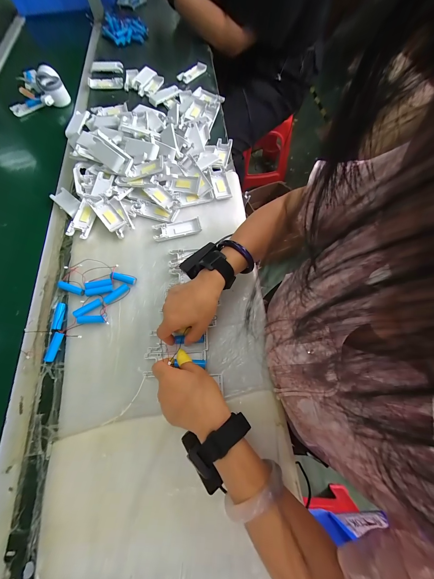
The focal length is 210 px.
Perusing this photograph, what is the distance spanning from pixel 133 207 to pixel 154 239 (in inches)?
4.16

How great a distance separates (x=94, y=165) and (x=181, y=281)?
1.200 ft

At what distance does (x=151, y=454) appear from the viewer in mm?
319

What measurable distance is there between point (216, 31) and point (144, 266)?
3.110 ft

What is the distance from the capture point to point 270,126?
1032 mm

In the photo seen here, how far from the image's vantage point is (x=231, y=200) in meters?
0.493

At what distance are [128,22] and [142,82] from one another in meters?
0.334

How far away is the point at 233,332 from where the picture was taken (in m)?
0.386

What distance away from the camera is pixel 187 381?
0.907ft

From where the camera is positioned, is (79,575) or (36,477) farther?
(36,477)

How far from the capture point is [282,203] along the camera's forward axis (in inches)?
14.38

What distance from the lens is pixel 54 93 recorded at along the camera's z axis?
2.048ft

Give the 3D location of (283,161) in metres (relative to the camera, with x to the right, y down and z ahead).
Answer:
(0.415, -0.798, 1.322)

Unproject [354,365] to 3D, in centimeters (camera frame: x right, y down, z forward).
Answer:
(14.7, 8.1, 22.7)

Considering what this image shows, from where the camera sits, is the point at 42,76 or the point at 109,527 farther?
the point at 42,76

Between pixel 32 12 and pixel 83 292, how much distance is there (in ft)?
4.327

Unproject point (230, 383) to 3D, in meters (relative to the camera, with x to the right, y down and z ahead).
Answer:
(0.023, 0.156, 0.352)

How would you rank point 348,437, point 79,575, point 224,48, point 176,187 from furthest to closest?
point 224,48
point 176,187
point 79,575
point 348,437

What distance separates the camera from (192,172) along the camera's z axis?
0.495 metres

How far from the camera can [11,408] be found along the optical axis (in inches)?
13.71

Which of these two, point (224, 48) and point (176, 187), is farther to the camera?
point (224, 48)

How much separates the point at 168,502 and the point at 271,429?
176 millimetres

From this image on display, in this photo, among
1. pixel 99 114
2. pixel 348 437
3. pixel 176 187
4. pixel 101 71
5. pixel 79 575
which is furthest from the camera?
pixel 101 71
